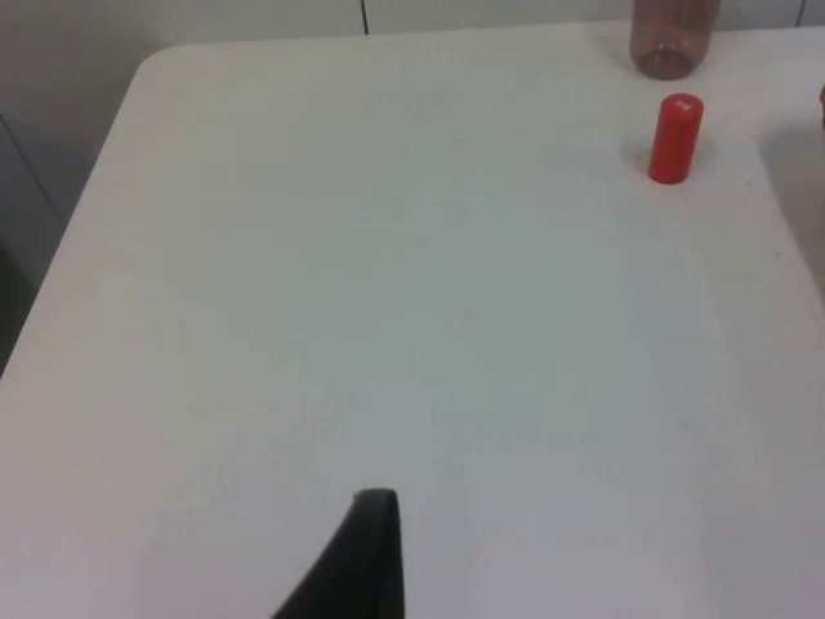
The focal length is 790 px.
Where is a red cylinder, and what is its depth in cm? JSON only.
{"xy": [673, 137], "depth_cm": 57.1}
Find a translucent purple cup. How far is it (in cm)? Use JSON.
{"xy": [670, 31], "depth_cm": 65.7}
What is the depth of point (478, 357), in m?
0.499
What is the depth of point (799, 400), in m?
0.464
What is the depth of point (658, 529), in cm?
41.6
